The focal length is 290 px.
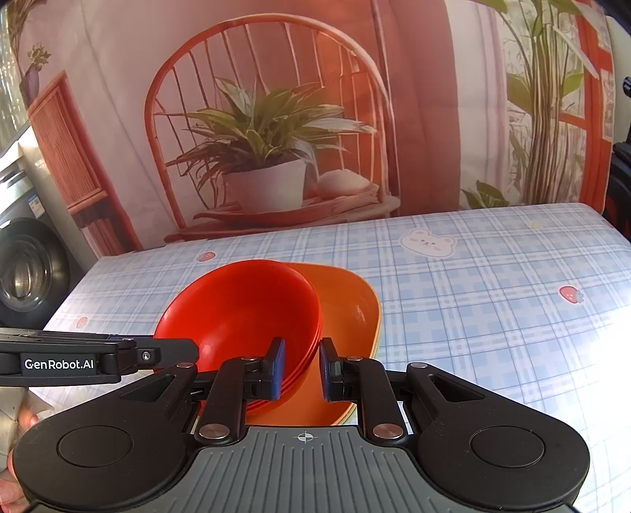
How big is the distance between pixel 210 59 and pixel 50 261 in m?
1.250

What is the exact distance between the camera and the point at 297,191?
0.501 meters

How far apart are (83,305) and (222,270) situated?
388mm

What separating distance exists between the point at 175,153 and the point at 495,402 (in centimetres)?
55.9

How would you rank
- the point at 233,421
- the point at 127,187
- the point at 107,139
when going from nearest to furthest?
1. the point at 233,421
2. the point at 107,139
3. the point at 127,187

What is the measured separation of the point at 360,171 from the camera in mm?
477

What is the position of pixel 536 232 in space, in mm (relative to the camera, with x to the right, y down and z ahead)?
(305, -55, 291)

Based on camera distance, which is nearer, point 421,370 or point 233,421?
point 233,421

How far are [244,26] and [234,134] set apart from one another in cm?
18.8

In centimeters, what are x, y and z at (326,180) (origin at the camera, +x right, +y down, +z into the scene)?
(4.2, -16.2, 48.9)

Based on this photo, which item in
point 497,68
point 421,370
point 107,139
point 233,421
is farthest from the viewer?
point 107,139

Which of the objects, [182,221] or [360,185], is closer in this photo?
[360,185]

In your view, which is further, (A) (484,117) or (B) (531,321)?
(A) (484,117)

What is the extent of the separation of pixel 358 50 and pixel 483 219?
11.86 inches

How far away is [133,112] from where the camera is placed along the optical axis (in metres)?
0.415

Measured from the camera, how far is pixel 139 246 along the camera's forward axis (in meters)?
0.613

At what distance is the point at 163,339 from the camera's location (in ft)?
0.557

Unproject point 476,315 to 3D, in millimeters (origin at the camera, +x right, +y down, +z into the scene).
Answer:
(158, 37, 232)

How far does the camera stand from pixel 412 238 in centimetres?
34.4

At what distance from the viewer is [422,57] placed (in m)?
0.325

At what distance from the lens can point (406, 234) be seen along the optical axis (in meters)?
0.353

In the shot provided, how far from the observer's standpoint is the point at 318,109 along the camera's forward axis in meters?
0.406

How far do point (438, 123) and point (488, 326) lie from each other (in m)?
0.345
